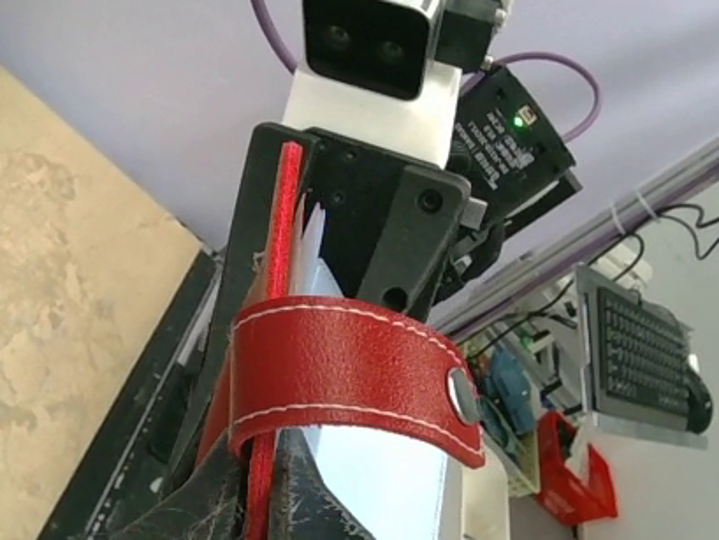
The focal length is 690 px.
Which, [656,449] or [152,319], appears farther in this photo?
[656,449]

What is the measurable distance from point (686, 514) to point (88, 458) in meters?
2.869

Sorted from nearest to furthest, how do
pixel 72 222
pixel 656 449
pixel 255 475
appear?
pixel 255 475 < pixel 72 222 < pixel 656 449

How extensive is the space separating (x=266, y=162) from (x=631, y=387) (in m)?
0.734

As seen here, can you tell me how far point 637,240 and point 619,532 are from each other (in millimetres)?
2525

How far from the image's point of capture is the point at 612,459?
3.333 meters

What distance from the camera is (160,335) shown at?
0.775m

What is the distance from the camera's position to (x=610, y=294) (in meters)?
0.839

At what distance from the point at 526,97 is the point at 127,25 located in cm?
66.9

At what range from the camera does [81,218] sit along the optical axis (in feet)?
2.566

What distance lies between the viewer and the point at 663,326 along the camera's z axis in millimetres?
969

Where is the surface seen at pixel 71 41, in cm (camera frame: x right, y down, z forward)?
(-35.8, -28.3, 84.3)

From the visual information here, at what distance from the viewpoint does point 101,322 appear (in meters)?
0.717

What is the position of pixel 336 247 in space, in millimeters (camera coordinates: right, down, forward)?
(-8, -8, 240)

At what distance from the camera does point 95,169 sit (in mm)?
852

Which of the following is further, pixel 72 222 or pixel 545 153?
pixel 72 222

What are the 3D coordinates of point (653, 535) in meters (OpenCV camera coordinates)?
(1.238, 1.122, 2.889)

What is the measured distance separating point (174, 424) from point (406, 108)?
561 millimetres

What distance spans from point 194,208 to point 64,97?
0.220 m

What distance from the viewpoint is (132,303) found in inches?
30.24

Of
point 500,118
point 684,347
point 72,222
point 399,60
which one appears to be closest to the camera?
point 399,60

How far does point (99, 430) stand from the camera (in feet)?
2.093

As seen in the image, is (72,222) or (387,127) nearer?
(387,127)
